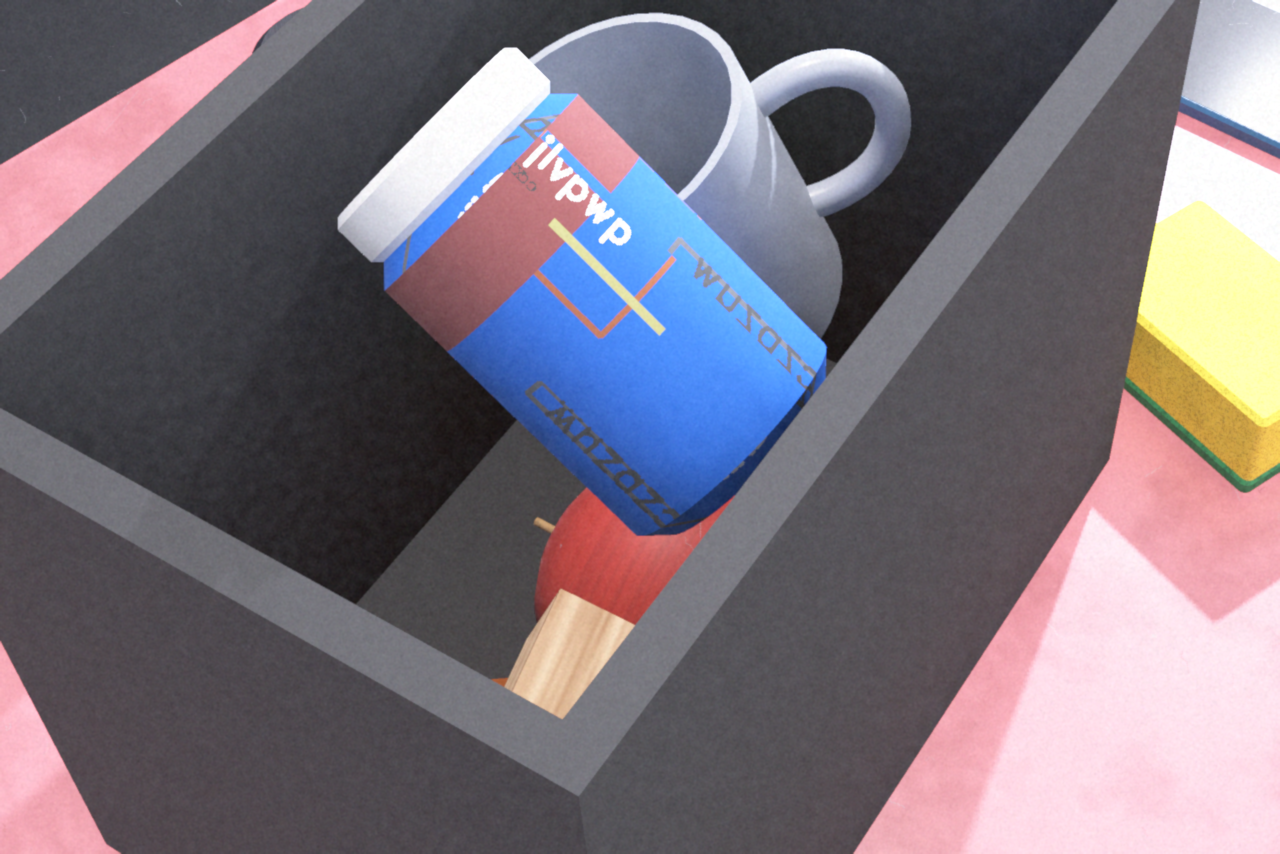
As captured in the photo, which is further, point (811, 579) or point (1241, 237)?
point (1241, 237)

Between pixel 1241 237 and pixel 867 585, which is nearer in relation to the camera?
pixel 867 585

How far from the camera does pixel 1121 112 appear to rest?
0.554 meters

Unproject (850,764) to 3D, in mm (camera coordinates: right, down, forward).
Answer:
(59, 95, 595)

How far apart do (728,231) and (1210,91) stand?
1.165 feet

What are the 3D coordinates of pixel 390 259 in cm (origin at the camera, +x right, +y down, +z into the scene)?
(-5.9, -4.0, 49.9)

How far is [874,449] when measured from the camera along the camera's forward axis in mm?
488

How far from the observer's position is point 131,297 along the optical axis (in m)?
0.537

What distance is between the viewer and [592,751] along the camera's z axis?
0.420 meters

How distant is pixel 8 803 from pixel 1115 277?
38.3cm

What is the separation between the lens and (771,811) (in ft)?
1.779

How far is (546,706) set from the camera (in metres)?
0.512

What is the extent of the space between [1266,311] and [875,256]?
13.7 cm

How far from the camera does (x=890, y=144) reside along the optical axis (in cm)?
59.1

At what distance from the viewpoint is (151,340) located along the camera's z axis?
0.551 meters

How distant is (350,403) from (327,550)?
0.055 m

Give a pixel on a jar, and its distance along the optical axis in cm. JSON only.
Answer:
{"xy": [587, 298], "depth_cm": 48.3}
